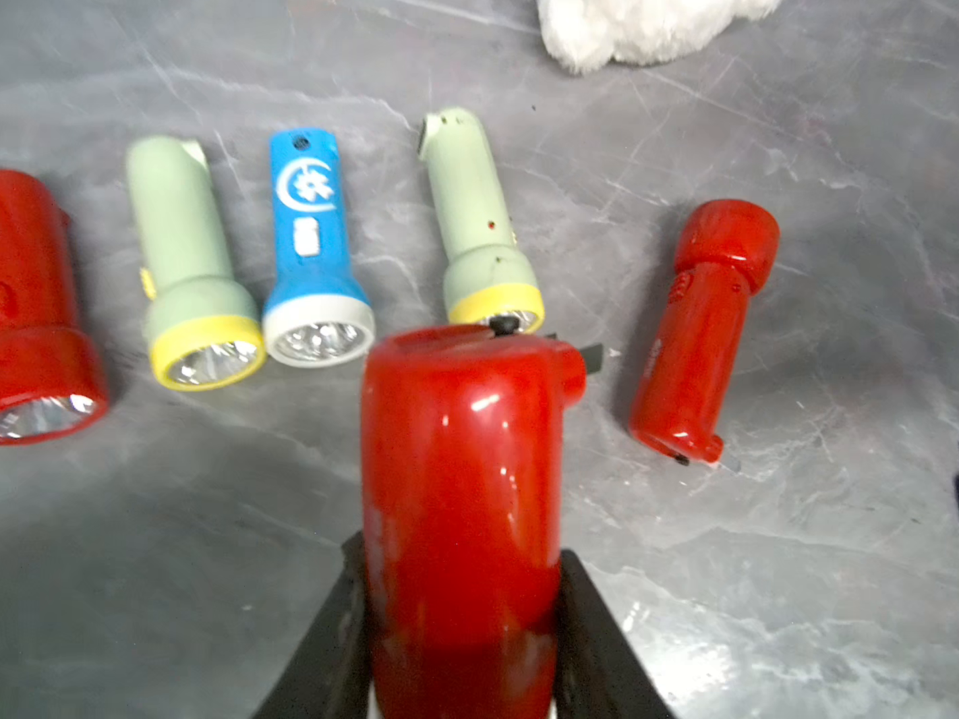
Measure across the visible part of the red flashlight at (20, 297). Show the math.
Actual size ≈ 12.2 cm
Edges: (1, 170), (42, 440)
Size in pixels = √((42 − 1)² + (440 − 170)²) = 273 px
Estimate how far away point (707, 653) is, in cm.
19.5
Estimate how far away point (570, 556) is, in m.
0.09
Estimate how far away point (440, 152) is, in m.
0.24
